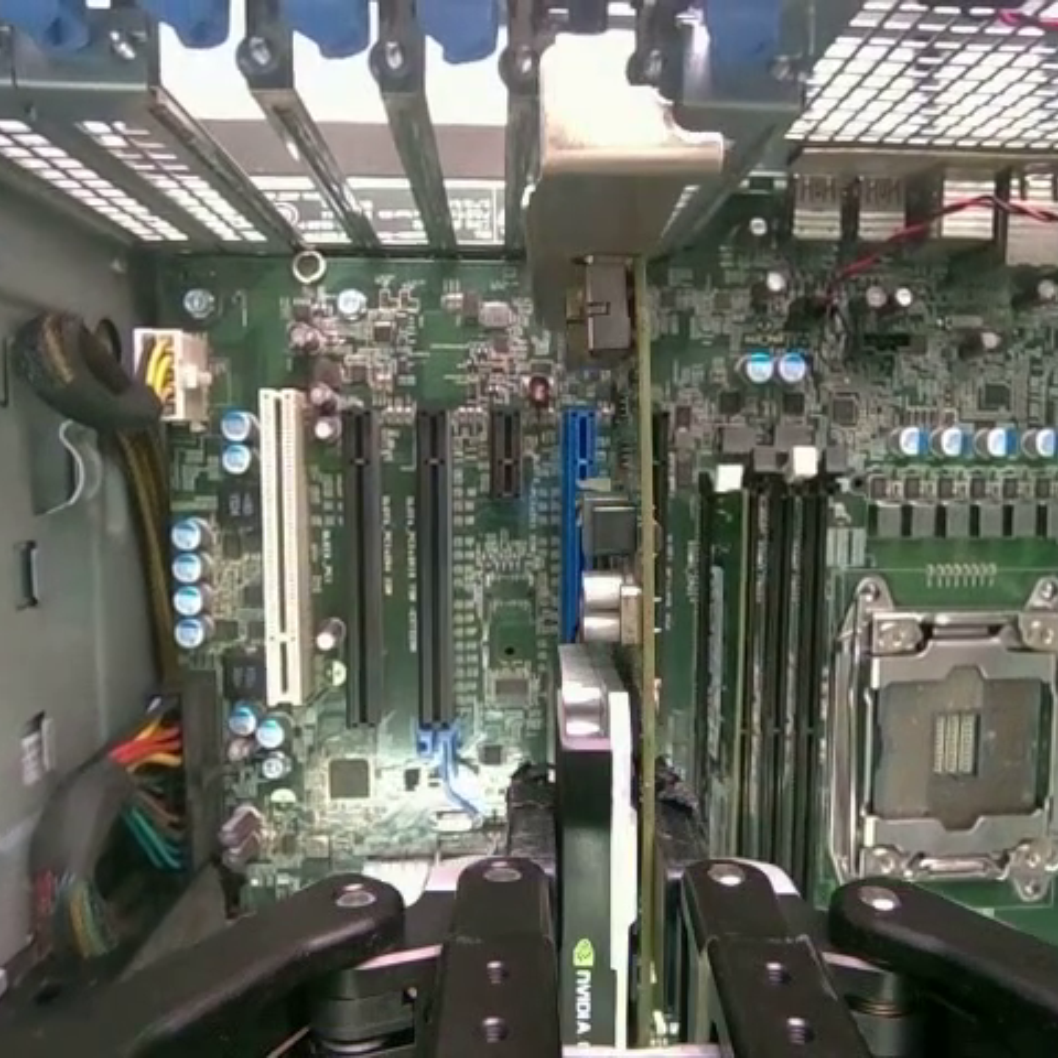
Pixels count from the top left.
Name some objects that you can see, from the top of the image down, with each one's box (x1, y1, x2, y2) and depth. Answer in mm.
- white PCI slot: [260, 390, 313, 705], 230 mm
- blue PCIe slot: [560, 408, 597, 641], 243 mm
- black RAM slot: [489, 408, 522, 500], 237 mm
- black PCIe slot: [414, 410, 454, 725], 242 mm
- black PCIe slot: [342, 410, 384, 727], 235 mm
- black PCIe slot: [690, 476, 723, 805], 256 mm
- black RAM slot: [754, 478, 796, 862], 254 mm
- black RAM slot: [776, 481, 829, 893], 249 mm
- silver capacitor: [260, 752, 293, 782], 250 mm

